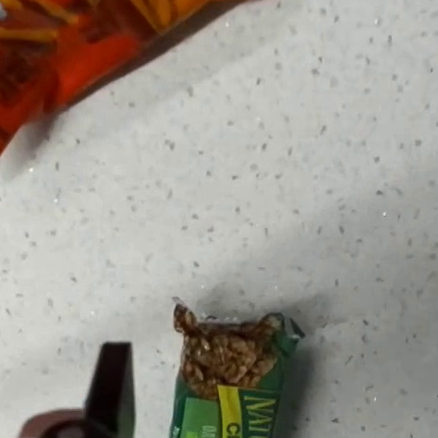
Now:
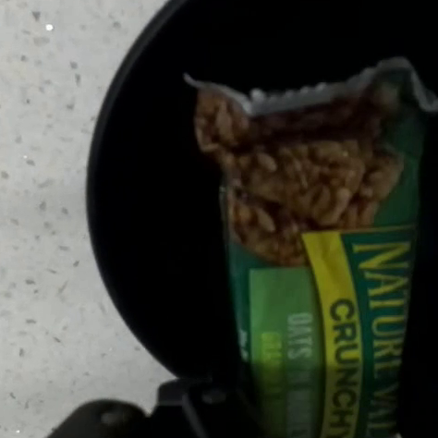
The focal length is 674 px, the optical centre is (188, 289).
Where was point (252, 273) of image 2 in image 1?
moved
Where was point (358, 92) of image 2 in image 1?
moved
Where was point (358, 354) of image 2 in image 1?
moved
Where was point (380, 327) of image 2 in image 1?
moved
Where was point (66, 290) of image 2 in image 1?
out of view
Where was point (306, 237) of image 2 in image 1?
moved
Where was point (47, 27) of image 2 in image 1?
out of view
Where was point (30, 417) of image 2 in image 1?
out of view
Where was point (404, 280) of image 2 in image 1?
moved
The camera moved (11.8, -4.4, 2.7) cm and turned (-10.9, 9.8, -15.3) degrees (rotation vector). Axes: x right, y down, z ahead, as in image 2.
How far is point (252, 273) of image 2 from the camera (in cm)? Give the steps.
Match in image 1: it moved, so can't triangulate
Depth by eye ≈ 14.2 cm
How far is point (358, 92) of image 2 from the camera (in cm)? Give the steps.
Match in image 1: it moved, so can't triangulate
Depth by eye ≈ 13.4 cm
